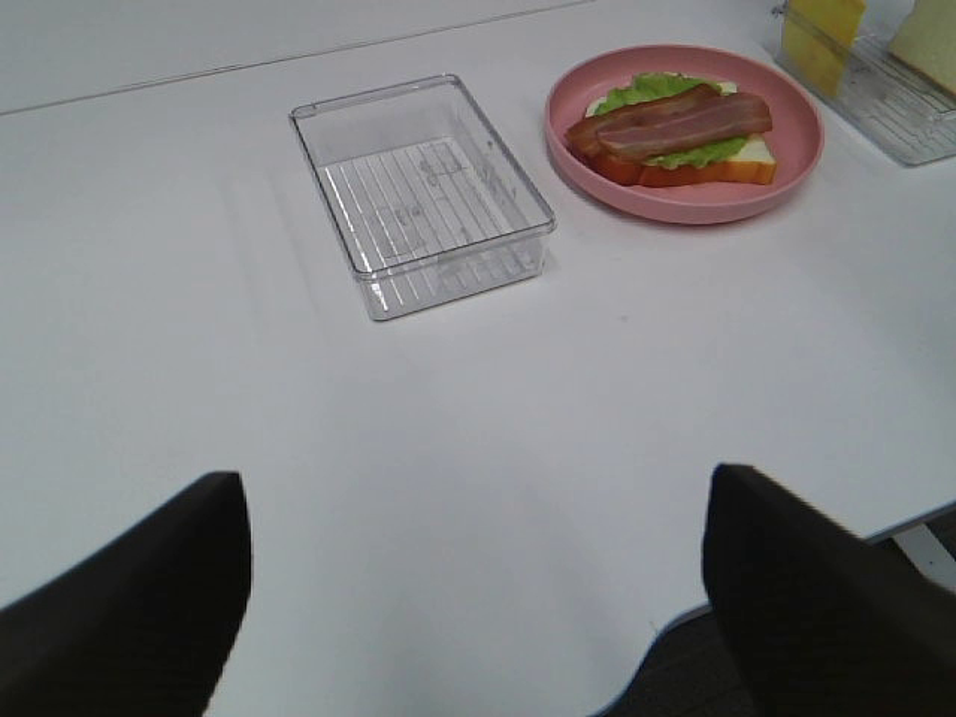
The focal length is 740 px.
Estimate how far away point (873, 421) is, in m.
0.42
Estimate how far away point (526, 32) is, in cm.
71.6
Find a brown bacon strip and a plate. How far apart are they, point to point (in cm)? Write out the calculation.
Brown bacon strip: pixel (735, 115), depth ≈ 55.5 cm
Plate: pixel (714, 202), depth ≈ 54.1 cm
Difference across the image ≈ 7.0 cm
Depth difference = 55.5 - 54.1 = 1.4 cm
Total distance = √(difference across the image² + depth difference²) = √(7.0² + 1.4²) = 7.1 cm
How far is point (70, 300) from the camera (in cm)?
48.7
